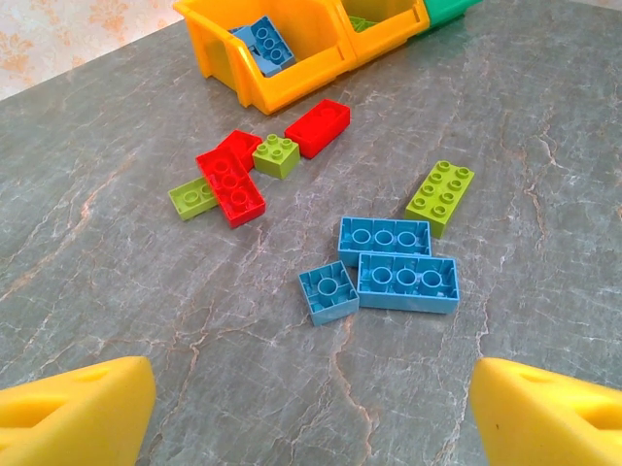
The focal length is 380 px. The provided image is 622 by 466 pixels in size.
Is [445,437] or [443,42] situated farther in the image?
[443,42]

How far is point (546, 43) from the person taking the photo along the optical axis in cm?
46.3

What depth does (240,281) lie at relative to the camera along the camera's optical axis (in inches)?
11.25

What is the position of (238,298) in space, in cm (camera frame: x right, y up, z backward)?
(-4.9, -4.7, -27.7)

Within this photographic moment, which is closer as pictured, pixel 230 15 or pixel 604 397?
pixel 604 397

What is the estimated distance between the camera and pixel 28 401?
0.07m

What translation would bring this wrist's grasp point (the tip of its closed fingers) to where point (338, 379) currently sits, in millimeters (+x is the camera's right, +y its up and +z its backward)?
(19, -55, -142)

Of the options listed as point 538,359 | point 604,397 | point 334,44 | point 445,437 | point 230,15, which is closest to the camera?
point 604,397

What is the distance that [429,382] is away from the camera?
23.0cm

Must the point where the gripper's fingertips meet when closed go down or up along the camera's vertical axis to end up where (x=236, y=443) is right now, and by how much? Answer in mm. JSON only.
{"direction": "down", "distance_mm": 85}

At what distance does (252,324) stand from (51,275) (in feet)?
0.57

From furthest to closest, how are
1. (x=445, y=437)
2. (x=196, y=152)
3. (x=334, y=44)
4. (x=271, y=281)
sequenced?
(x=334, y=44)
(x=196, y=152)
(x=271, y=281)
(x=445, y=437)

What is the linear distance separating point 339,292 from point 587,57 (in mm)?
426

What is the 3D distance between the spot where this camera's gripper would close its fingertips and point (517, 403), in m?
0.04

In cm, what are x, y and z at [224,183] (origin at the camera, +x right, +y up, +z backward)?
(-6.6, 4.1, -30.9)

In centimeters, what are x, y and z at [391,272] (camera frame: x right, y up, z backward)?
(5.7, -2.6, -25.5)

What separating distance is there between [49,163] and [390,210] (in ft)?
1.15

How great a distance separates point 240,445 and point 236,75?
0.33m

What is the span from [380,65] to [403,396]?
0.38 m

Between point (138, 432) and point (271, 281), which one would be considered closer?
point (138, 432)

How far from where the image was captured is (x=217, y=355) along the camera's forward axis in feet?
0.82

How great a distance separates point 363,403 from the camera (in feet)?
0.74

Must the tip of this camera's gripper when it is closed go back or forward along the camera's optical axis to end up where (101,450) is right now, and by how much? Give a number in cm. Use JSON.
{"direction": "back", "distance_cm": 2.1}

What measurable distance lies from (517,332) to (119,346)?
10.46 inches

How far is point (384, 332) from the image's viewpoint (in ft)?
0.83

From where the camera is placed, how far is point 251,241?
0.31m

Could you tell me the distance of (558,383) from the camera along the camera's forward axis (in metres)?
0.07
